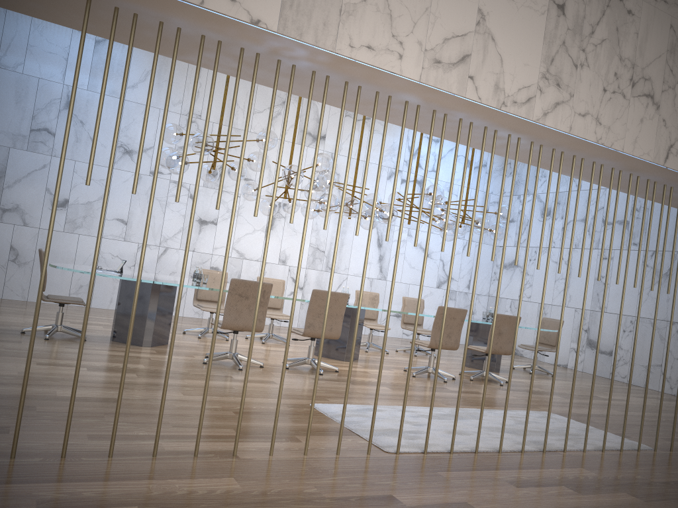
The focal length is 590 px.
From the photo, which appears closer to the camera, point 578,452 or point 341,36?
point 341,36

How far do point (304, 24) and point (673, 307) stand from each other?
434 centimetres

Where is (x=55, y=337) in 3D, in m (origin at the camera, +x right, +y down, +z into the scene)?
(-3.30, 0.97, 6.86)

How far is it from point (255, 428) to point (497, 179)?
11.6m

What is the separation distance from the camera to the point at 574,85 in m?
4.43

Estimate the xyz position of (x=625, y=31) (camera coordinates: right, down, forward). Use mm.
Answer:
(2279, -1773, 4672)

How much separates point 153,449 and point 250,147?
29.1 feet

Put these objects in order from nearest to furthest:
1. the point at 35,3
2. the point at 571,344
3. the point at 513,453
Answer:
1. the point at 35,3
2. the point at 513,453
3. the point at 571,344

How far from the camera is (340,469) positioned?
11.9ft

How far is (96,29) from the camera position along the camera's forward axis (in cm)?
371

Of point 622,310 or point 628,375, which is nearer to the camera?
point 622,310

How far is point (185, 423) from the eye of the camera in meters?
4.14

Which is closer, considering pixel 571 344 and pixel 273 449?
pixel 273 449

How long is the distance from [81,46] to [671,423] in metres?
7.46

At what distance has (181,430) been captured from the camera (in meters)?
3.93

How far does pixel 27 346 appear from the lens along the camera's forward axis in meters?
6.02

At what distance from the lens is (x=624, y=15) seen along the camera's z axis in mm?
4662

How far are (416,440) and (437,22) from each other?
302 cm

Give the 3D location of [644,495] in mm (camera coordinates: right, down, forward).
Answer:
(2088, 1654, 4012)

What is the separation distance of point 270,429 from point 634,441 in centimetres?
369

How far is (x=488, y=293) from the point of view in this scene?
1450 centimetres

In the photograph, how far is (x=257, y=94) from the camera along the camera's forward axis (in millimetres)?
11626

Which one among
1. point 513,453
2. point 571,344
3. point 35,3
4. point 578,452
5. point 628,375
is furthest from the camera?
point 571,344
